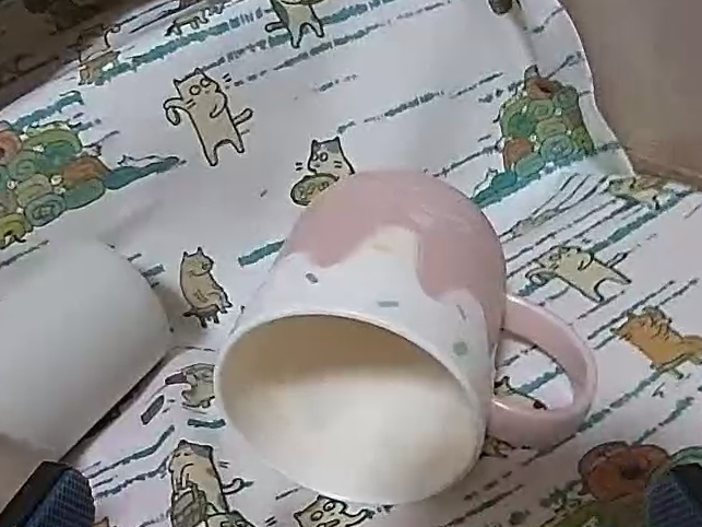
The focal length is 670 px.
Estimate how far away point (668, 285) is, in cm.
25.7
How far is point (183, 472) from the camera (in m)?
0.248
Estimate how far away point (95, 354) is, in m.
0.286
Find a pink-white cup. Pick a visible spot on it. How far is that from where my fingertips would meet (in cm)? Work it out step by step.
Where the fingertips would meet: at (377, 458), depth ≈ 12.9 cm
Pink-white cup: at (357, 366), depth ≈ 24.8 cm
Ahead = object depth - fingertip depth = 24.8 - 12.9 = 11.9 cm
Right of the fingertips ≈ -0.7 cm
Down from the fingertips ≈ -0.2 cm
Total distance = √(ahead² + right² + down²) = √(11.9² + (-0.7)² + (-0.2)²) = 11.9 cm
